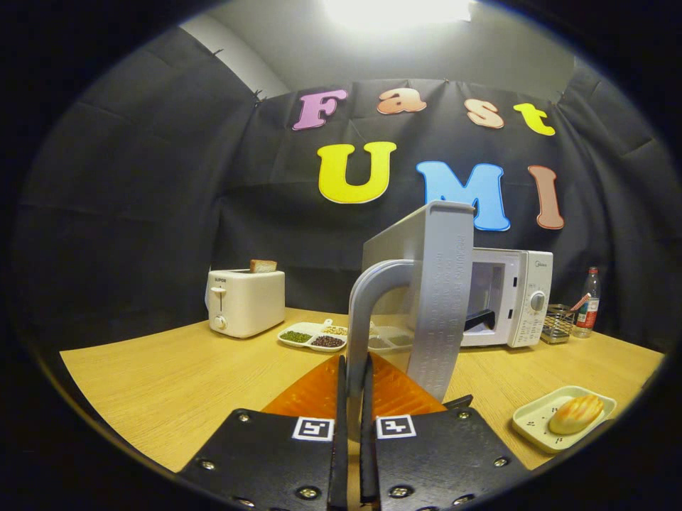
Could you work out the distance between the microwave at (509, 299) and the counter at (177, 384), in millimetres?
Somewhere around 612 millimetres.
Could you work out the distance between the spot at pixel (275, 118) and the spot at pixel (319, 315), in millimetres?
Somewhere around 1069 millimetres.
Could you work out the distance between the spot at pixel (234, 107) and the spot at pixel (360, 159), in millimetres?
Somewhere around 717 millimetres.
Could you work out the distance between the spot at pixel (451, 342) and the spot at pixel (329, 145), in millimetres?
Somewhere around 952 millimetres.
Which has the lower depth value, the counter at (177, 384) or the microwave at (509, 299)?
The counter, it seems.
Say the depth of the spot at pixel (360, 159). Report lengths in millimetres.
It's 820 millimetres away.
